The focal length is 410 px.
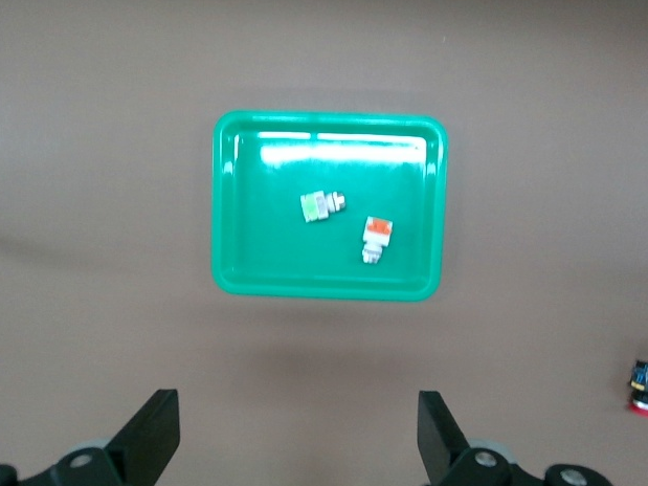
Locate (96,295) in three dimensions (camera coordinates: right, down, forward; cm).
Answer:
(-35.3, 8.2, 62.7)

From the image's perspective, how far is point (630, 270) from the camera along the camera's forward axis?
0.599 meters

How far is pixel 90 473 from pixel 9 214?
26.89 inches

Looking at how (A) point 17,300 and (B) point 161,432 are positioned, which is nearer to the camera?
(B) point 161,432

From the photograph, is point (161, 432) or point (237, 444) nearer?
point (161, 432)

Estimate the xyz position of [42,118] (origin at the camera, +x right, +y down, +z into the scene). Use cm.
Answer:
(-42.4, -18.7, 60.9)

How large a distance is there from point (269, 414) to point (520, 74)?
63.4 centimetres

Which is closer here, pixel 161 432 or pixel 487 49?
pixel 161 432

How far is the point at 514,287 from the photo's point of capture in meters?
0.606

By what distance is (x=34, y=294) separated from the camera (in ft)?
2.069

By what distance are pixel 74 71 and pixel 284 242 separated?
40.2 cm

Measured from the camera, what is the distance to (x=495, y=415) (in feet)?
2.042

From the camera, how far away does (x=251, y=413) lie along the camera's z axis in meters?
0.634

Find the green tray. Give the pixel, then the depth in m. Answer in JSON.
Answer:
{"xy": [261, 253], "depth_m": 0.614}

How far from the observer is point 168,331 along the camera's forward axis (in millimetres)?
628

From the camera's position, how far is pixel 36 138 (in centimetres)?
61.1

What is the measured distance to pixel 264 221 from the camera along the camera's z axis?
0.610 metres

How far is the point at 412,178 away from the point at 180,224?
35.5 cm
